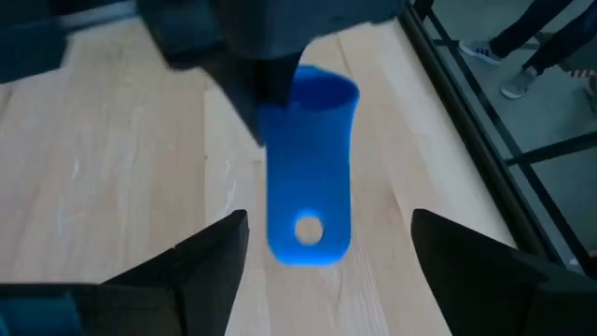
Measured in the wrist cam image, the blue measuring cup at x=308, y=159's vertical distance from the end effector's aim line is 1.3cm up.
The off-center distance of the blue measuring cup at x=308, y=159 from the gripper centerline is 0.7cm to the left.
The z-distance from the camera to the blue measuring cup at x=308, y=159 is 13.3cm.
